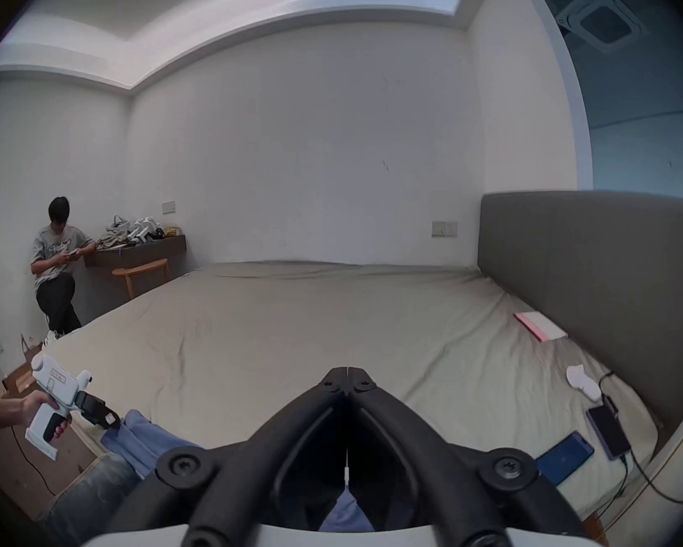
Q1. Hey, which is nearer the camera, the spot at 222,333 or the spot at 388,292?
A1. the spot at 222,333

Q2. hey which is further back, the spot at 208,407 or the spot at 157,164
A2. the spot at 157,164

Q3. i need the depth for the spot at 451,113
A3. 119.6 centimetres

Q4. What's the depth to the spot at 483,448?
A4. 29.2 centimetres

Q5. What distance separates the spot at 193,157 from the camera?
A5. 148.3 centimetres

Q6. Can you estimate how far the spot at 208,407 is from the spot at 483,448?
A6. 55.2 centimetres

